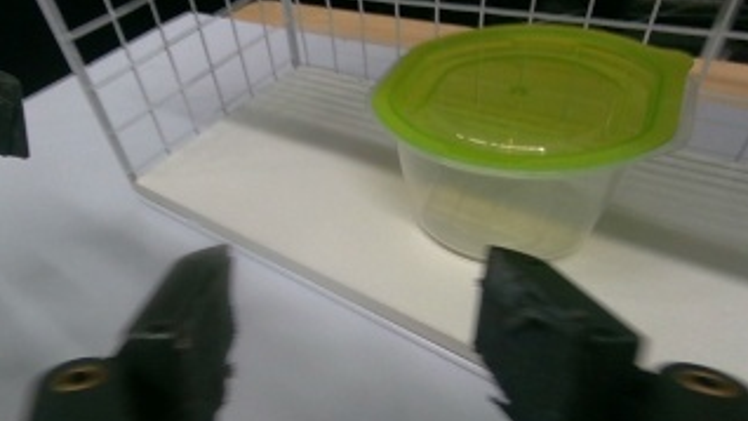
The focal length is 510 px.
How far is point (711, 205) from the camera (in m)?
0.21
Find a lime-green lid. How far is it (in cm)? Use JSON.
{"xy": [532, 97], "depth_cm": 18.9}
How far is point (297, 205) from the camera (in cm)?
25.8
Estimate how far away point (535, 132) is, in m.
0.17
